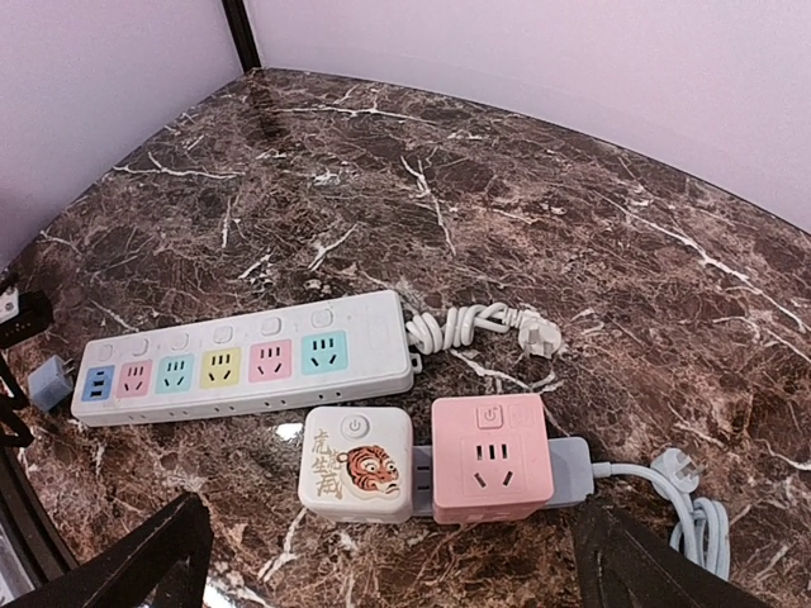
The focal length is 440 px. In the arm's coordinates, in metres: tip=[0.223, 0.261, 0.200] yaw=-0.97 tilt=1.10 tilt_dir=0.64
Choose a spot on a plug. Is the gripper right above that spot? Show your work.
Plug: pixel (677, 468)
Going straight down, the gripper lands at: (421, 565)
Error right in the picture ≈ 0.176 m
Error up in the picture ≈ 0.039 m
Picture right, in the arm's axes = (cos(yaw), sin(yaw)) = (cos(-0.97), sin(-0.97)) = (0.565, -0.825)
Picture up, in the arm's axes = (-sin(yaw), cos(yaw)) = (0.825, 0.565)
Move = error right · picture right + error up · picture up = 0.176 · (0.565, -0.825) + 0.039 · (0.825, 0.565) = (0.132, -0.123) m
New position = tip + move = (0.223, 0.261) + (0.132, -0.123) = (0.355, 0.138) m
Distance to move = √(0.132² + (-0.123)²) = 0.180 m
Lined up (within 0.02 m)? 0.180 ≥ 0.02, so no
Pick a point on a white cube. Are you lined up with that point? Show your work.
White cube: pixel (356, 478)
Going straight down, the gripper lands at: (421, 565)
Error right in the picture ≈ -0.028 m
Error up in the picture ≈ 0.039 m
Picture right, in the arm's axes = (cos(yaw), sin(yaw)) = (cos(-0.97), sin(-0.97)) = (0.565, -0.825)
Picture up, in the arm's axes = (-sin(yaw), cos(yaw)) = (0.825, 0.565)
Move = error right · picture right + error up · picture up = -0.028 · (0.565, -0.825) + 0.039 · (0.825, 0.565) = (0.016, 0.045) m
New position = tip + move = (0.223, 0.261) + (0.016, 0.045) = (0.239, 0.306) m
Distance to move = √(0.016² + 0.045²) = 0.048 m
Lined up (within 0.02 m)? 0.048 ≥ 0.02, so no
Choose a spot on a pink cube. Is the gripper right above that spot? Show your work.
Pink cube: pixel (491, 443)
Going straight down, the gripper lands at: (421, 565)
Error right in the picture ≈ 0.040 m
Error up in the picture ≈ 0.054 m
Picture right, in the arm's axes = (cos(yaw), sin(yaw)) = (cos(-0.97), sin(-0.97)) = (0.565, -0.825)
Picture up, in the arm's axes = (-sin(yaw), cos(yaw)) = (0.825, 0.565)
Move = error right · picture right + error up · picture up = 0.040 · (0.565, -0.825) + 0.054 · (0.825, 0.565) = (0.067, -0.002) m
New position = tip + move = (0.223, 0.261) + (0.067, -0.002) = (0.290, 0.259) m
Distance to move = √(0.067² + (-0.002)²) = 0.067 m
Lined up (within 0.02 m)? 0.067 ≥ 0.02, so no
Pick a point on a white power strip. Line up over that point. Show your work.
White power strip: pixel (331, 351)
Going straight down, the gripper lands at: (421, 565)
Error right in the picture ≈ -0.060 m
Error up in the picture ≈ 0.148 m
Picture right, in the arm's axes = (cos(yaw), sin(yaw)) = (cos(-0.97), sin(-0.97)) = (0.565, -0.825)
Picture up, in the arm's axes = (-sin(yaw), cos(yaw)) = (0.825, 0.565)
Move = error right · picture right + error up · picture up = -0.060 · (0.565, -0.825) + 0.148 · (0.825, 0.565) = (0.088, 0.133) m
New position = tip + move = (0.223, 0.261) + (0.088, 0.133) = (0.311, 0.394) m
Distance to move = √(0.088² + 0.133²) = 0.159 m
Lined up before the move (within 0.02 m)? 0.159 ≥ 0.02, so no
